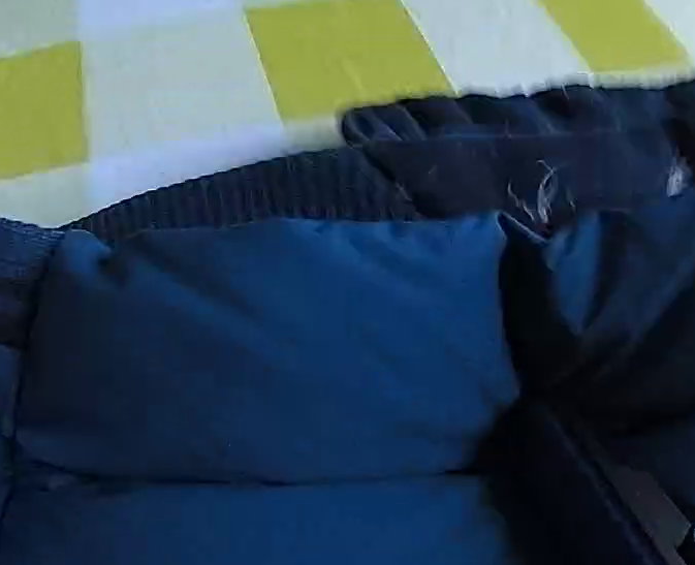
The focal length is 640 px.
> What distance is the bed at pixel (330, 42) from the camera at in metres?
0.197
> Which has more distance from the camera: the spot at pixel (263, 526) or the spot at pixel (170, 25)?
spot at pixel (170, 25)
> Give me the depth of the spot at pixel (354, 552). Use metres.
0.100
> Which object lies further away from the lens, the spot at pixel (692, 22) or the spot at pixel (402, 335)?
spot at pixel (692, 22)
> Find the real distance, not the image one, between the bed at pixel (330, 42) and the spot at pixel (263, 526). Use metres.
0.152
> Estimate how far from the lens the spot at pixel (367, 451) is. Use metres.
0.108
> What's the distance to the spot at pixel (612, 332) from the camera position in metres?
0.108
